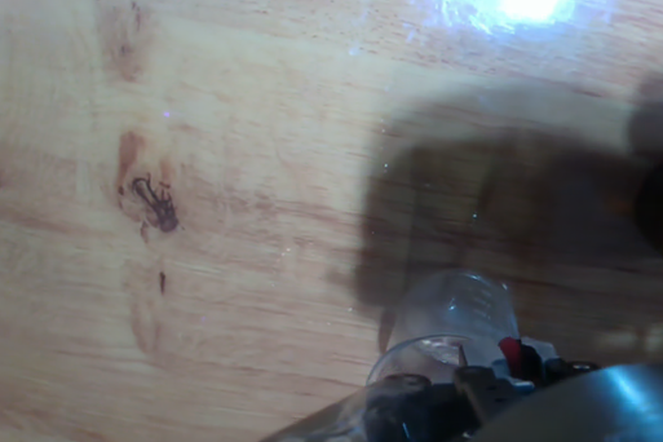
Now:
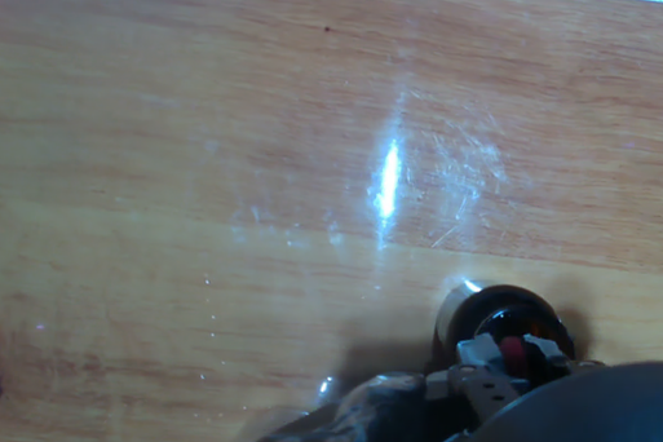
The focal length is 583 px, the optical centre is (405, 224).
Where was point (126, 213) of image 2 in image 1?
[292, 41]
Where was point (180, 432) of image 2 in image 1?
[351, 276]
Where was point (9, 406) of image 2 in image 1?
[185, 236]
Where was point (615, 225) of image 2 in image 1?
out of view
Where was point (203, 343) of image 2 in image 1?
[376, 192]
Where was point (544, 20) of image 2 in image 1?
out of view
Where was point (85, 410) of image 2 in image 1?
[259, 246]
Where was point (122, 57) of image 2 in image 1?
out of view
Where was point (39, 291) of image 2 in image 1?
[205, 123]
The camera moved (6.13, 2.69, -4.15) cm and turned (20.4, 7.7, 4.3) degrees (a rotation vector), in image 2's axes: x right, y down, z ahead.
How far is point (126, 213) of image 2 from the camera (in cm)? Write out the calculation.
Match in image 1: (292, 41)
Lens distortion: small
With the camera's turn undone = (292, 41) rotated by (-20.4, -7.7, -4.3) degrees = (208, 264)
Parallax in x = 208 - 126 = 82 px
Pixels from centre = 208 - 405 = -197 px
Depth = (focal length * move right - pixels from centre * move ahead) / parallax = (583 * 6.13 - (-197) * (-4.15)) / 82 = (3573.79 - 817.55) / 82 = 2756.24 / 82 = 33.6 cm
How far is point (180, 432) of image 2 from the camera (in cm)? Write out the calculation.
Match in image 1: (351, 276)
Lens distortion: small
With the camera's turn undone = (351, 276) rotated by (-20.4, -7.7, -4.3) degrees = (273, 514)
Parallax in x = 273 - 180 = 93 px
Pixels from centre = 273 - 405 = -132 px
Depth = (focal length * move right - pixels from centre * move ahead) / parallax = (583 * 6.13 - (-132) * (-4.15)) / 93 = (3573.79 - 547.8) / 93 = 3025.99 / 93 = 32.5 cm
